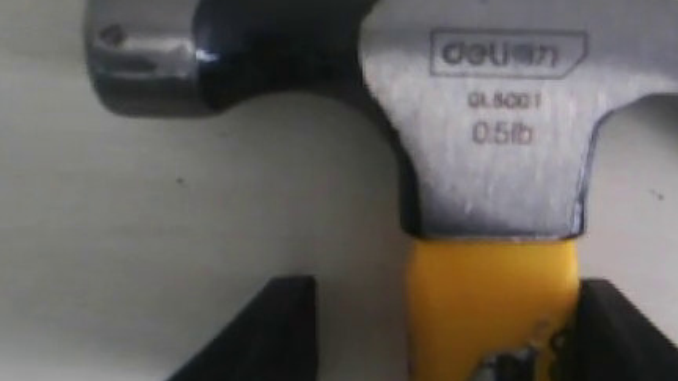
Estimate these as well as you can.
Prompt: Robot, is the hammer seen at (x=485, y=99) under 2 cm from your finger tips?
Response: No

